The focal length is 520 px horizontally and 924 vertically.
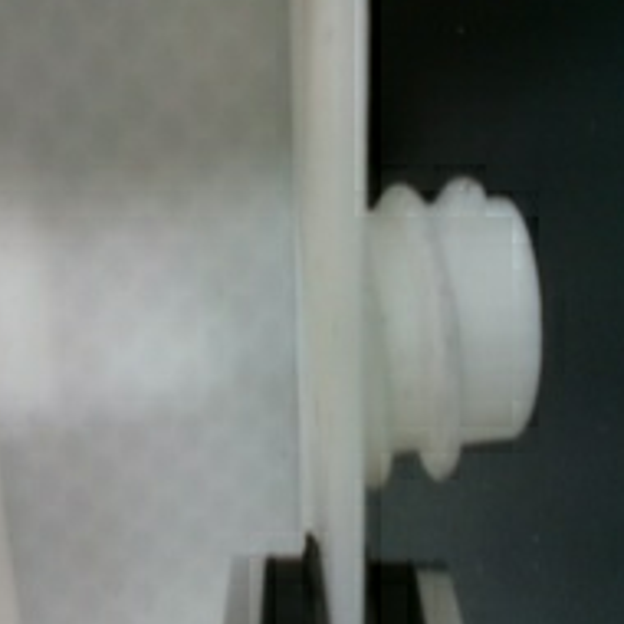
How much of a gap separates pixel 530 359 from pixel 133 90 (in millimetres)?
69

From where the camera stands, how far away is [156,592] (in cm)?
11.0

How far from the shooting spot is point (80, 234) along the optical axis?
3.72 inches

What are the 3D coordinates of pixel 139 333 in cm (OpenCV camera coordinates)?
(-3.3, 0.2, 9.9)

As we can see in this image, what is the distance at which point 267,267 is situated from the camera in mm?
101

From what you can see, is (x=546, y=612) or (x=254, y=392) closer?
(x=254, y=392)

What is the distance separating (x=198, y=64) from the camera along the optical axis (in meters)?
0.09

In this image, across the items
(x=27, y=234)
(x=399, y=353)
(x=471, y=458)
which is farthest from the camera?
(x=471, y=458)

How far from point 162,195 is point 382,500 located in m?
0.06

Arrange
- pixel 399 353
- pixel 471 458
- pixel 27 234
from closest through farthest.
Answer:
pixel 399 353, pixel 27 234, pixel 471 458

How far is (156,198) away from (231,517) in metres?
0.04

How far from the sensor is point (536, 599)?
12.8 cm

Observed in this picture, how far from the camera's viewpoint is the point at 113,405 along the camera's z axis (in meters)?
0.10

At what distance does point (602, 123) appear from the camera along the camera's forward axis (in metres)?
0.11

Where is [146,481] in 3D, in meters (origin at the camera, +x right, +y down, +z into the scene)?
(-0.034, 0.019, 0.105)

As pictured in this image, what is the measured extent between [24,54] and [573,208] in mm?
107

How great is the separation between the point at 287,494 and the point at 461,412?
0.05 m

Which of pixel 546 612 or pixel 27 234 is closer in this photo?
pixel 27 234

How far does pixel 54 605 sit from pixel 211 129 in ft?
0.21

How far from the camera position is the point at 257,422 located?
0.11 meters

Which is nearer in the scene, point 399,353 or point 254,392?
point 399,353

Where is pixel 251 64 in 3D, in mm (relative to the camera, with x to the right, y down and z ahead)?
(-11, -25, 94)

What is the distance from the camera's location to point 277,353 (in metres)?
0.10
